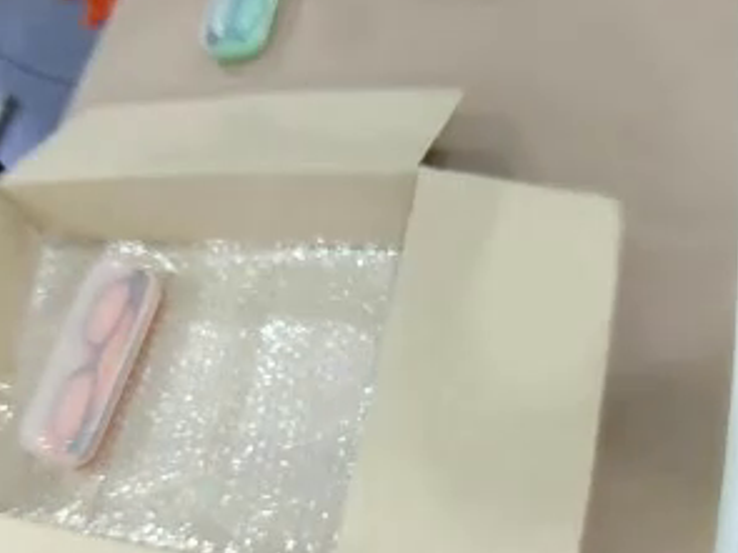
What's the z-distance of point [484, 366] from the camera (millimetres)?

476

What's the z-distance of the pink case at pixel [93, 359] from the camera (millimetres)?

639

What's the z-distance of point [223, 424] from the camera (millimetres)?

607

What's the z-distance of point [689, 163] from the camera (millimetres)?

611

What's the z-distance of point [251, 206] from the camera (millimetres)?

625

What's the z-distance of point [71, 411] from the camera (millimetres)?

621

